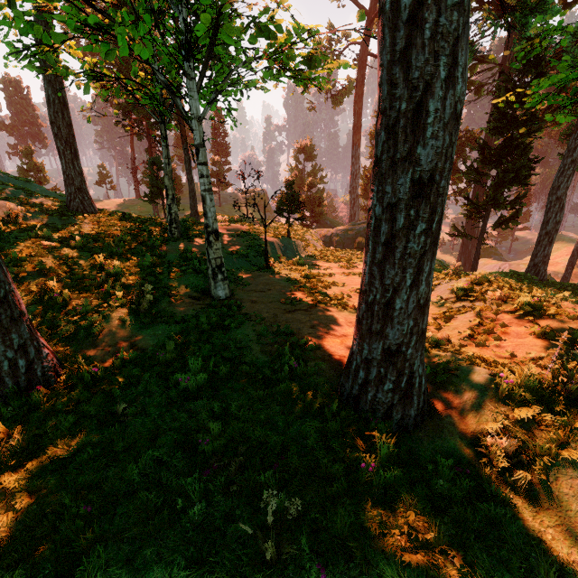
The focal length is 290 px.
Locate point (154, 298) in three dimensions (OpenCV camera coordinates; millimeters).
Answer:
(-3945, 279, 8500)

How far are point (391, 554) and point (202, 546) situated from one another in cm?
186

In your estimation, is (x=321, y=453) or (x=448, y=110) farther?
(x=321, y=453)

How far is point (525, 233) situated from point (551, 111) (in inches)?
2487

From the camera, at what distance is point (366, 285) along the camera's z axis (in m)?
3.91

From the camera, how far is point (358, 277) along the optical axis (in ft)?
42.4

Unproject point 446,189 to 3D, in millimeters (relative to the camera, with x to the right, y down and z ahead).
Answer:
(1814, -1149, 3326)

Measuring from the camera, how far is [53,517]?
10.1ft

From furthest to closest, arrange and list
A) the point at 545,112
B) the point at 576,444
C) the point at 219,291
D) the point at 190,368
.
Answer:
the point at 545,112 → the point at 219,291 → the point at 190,368 → the point at 576,444

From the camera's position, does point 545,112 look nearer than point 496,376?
No

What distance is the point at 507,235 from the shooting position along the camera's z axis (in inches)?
2464

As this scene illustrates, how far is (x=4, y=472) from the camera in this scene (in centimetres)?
365

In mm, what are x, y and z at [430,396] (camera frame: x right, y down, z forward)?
(2356, 1799, 4816)

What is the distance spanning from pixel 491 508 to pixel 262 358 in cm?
410

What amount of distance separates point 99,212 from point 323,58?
13.5m

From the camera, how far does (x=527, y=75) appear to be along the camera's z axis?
18875mm

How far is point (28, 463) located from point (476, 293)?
35.0 ft

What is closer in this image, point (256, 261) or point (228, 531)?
point (228, 531)

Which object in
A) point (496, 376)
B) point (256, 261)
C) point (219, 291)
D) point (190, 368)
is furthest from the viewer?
point (256, 261)

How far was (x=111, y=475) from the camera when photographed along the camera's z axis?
11.8 ft

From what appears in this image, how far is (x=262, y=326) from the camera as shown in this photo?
7422 millimetres

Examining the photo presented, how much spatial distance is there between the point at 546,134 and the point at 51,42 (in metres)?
87.2

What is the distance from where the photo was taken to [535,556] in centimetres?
278
